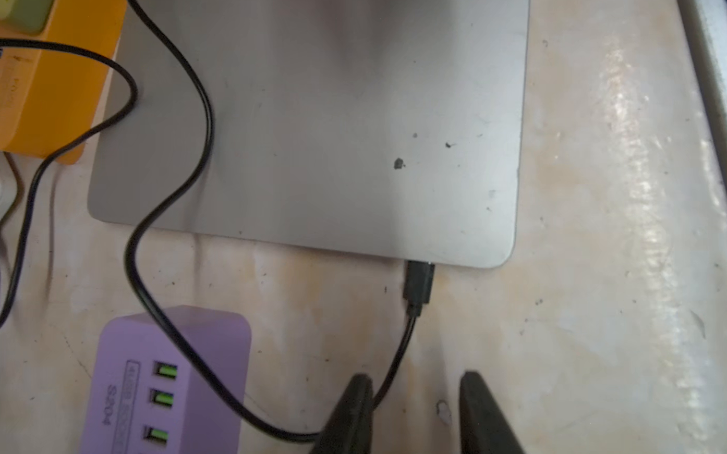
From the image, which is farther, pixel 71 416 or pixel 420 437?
pixel 71 416

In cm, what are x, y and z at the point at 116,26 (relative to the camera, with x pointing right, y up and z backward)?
(-14.0, 10.9, -21.3)

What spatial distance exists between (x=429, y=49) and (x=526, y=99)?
43 millimetres

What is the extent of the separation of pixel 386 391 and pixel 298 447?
46mm

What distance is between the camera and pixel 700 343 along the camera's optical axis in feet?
0.34

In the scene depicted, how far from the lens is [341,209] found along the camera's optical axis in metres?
0.15

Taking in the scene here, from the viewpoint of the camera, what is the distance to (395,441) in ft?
0.47

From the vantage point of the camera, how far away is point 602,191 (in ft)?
0.38

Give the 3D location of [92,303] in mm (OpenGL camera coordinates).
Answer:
(-141, -36, -212)

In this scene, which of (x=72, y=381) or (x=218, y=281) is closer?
(x=218, y=281)

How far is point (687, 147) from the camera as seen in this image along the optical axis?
0.348ft

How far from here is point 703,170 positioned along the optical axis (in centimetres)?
10.4

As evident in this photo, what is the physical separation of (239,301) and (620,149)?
171mm

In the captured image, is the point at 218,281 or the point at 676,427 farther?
the point at 218,281

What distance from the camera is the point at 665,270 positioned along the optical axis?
108 mm

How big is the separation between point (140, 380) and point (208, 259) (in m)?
0.05

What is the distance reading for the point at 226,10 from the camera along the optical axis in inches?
6.89

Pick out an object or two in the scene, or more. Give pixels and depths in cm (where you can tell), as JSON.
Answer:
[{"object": "purple power strip", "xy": [167, 404], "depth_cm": 15.1}, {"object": "charger plug", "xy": [419, 287], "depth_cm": 13.5}, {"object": "black cable", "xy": [396, 363]}]
